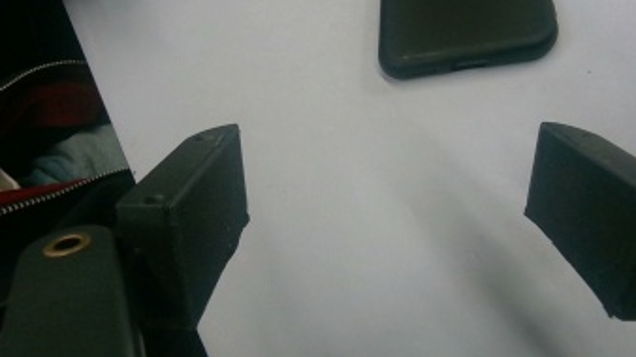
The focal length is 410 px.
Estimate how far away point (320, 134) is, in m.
0.191
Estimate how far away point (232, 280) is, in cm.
17.1
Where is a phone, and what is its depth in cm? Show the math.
Position in the image: (469, 14)
Edge pixels: (382, 5), (552, 5)
Apparent size = 552 - 382 = 170 px
Physical size: about 7.7 cm
Distance = focal length * physical size / apparent size = 410 * 7.7 / 170 = 18.6 cm
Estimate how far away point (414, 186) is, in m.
0.164
